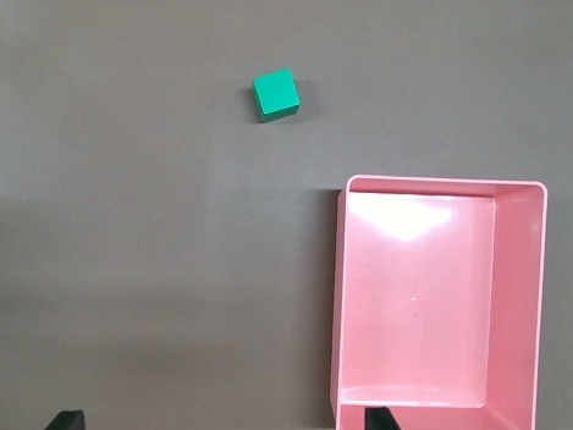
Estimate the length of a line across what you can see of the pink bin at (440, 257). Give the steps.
True size ≈ 24.9 cm
Edge pixels: (335, 308), (539, 316)
Apparent size = sqrt((539 - 335)^2 + (316 - 308)^2) = 204 px
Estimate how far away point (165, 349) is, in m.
0.660
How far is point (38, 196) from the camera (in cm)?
65.0
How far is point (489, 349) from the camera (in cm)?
66.3
